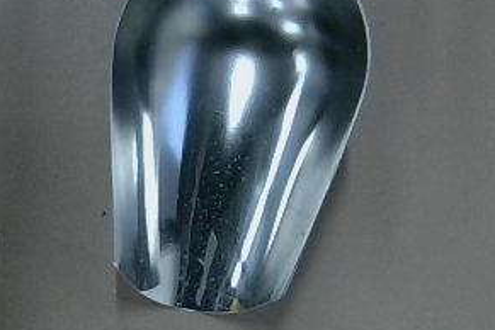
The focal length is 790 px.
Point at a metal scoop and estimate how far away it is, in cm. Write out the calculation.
Location: (237, 140)
Opposite edges: (113, 83), (366, 83)
Size in the image = 366 − 113 = 253 px
True size ≈ 9.7 cm
Distance from the camera = focal length × true size / size in the image = 790 × 9.7 / 253 = 30.3 cm
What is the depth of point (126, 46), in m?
0.30
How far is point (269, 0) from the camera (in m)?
0.30
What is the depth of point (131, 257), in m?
0.32
